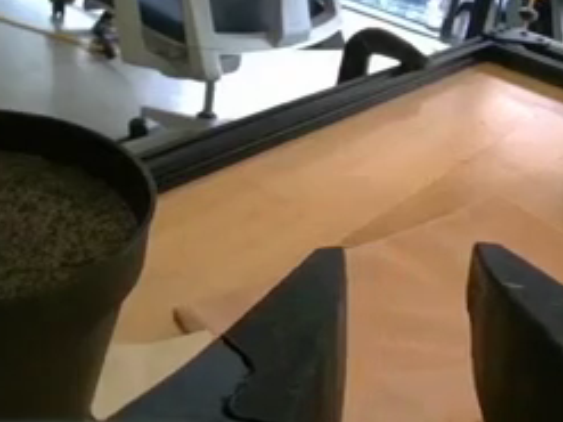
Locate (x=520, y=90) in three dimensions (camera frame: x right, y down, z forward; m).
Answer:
(0.239, -0.120, 0.713)

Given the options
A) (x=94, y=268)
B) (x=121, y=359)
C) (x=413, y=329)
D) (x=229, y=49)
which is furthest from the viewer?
(x=229, y=49)

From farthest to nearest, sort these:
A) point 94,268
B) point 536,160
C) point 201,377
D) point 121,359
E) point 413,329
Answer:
point 536,160 → point 413,329 → point 121,359 → point 94,268 → point 201,377

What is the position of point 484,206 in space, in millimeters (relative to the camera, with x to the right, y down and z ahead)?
(128, -3, 456)

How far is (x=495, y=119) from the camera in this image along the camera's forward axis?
63.4cm

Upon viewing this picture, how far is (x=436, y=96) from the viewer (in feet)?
2.161

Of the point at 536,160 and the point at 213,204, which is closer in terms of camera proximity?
the point at 213,204

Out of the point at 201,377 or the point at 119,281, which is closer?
the point at 201,377

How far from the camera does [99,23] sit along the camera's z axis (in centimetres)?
315.8

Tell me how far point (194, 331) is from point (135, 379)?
33 mm

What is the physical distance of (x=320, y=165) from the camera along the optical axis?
19.99 inches

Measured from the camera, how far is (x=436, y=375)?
1.062ft

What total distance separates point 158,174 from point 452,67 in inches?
15.18

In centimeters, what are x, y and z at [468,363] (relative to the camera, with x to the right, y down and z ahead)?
(8.5, 6.9, 33.4)

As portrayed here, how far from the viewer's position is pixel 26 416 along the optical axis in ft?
0.774

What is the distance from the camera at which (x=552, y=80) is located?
73.8 centimetres

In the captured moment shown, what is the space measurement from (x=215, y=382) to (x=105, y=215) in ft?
0.649

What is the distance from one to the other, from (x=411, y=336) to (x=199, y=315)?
3.85 inches

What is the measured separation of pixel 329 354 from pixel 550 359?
24 millimetres

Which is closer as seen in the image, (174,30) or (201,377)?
(201,377)

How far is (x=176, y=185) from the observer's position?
45.5 centimetres

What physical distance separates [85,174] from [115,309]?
0.207 ft

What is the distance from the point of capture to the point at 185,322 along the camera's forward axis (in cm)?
33.2
